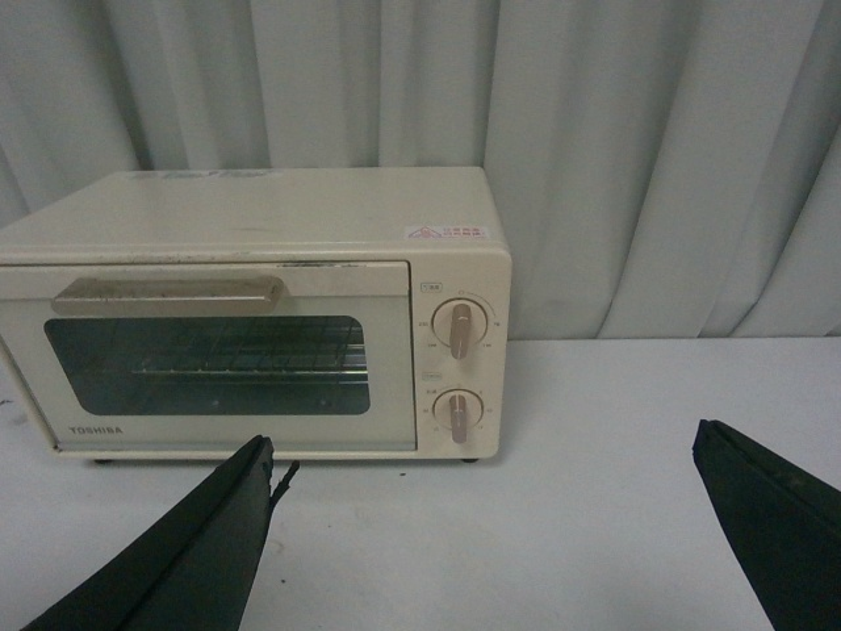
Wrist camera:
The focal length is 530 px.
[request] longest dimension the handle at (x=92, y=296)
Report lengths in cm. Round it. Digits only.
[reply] 13
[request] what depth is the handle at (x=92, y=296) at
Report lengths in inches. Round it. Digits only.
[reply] 12
